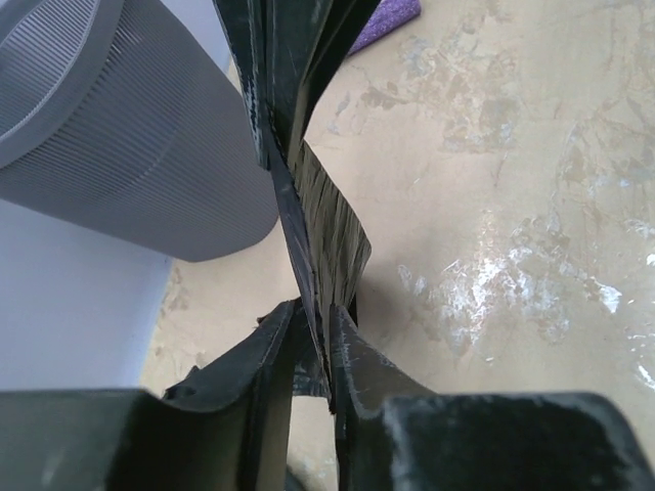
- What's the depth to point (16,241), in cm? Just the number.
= 47.1
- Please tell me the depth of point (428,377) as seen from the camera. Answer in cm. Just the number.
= 38.8
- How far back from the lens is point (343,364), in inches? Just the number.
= 3.6
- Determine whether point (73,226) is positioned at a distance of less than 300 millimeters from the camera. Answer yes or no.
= no
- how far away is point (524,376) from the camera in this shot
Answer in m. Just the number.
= 0.352
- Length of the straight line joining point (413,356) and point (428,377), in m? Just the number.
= 0.025
